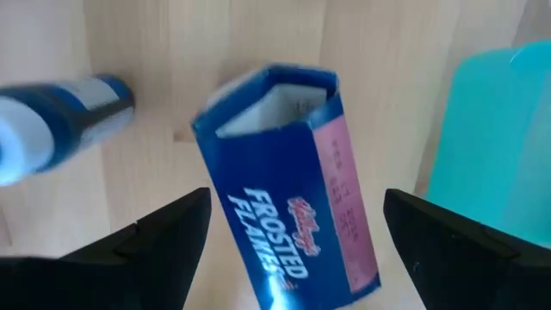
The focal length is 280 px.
quick check: the surface at <27, 58> or the blue bottle at <60, 108> closer to cam?
Answer: blue bottle at <60, 108>
which is nearer, the surface at <496, 232> or the green tray at <490, 137>
Answer: surface at <496, 232>
How far does the camera sit from the surface at <59, 243>? I need it in mm. A rough figure will do. Digits only.
Answer: 203
What's the camera depth reading for the surface at <62, 140>? I need it in mm. A rough figure will do. Digits only.
Answer: 105
What's the distance between the surface at <27, 58> and the surface at <492, 78>? I need it in mm. A rough figure will do. Digits only.
Answer: 276
closer one? the surface at <182, 229> / the surface at <492, 78>
Answer: surface at <182, 229>
is the camera less than 150 mm away from the surface at <488, 280>
Answer: Yes
How far does the surface at <488, 280> sit from the blue bottle at <60, 108>? I need it in mm. A rough figure will do. Digits only.
Answer: 146
